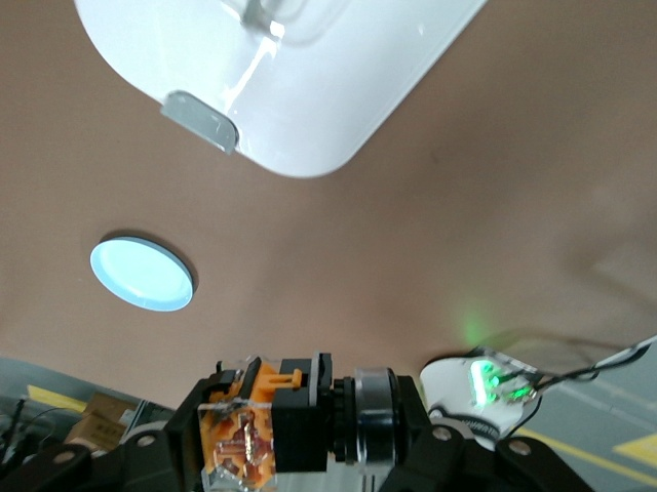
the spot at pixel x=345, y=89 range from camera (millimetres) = 303
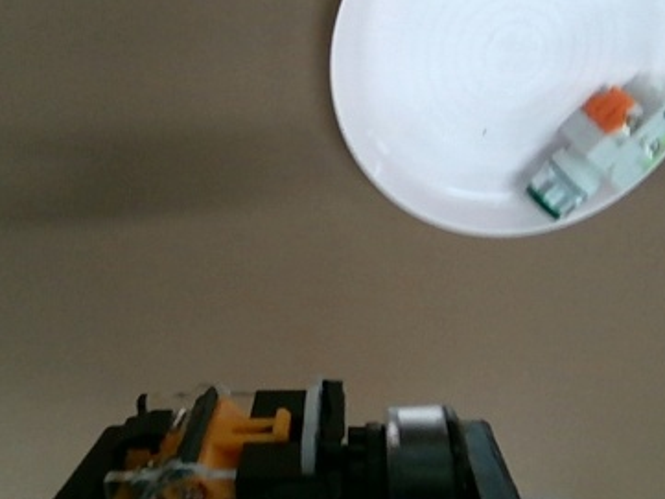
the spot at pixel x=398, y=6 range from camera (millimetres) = 327
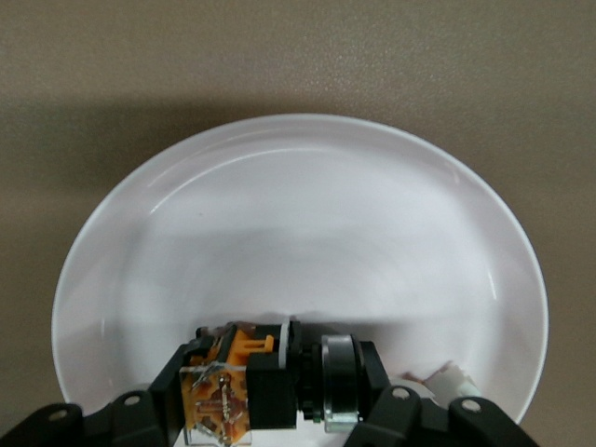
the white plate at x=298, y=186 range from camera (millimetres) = 132
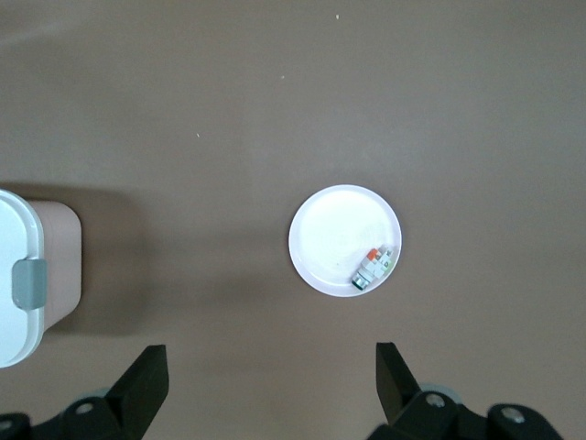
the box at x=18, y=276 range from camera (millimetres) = 452
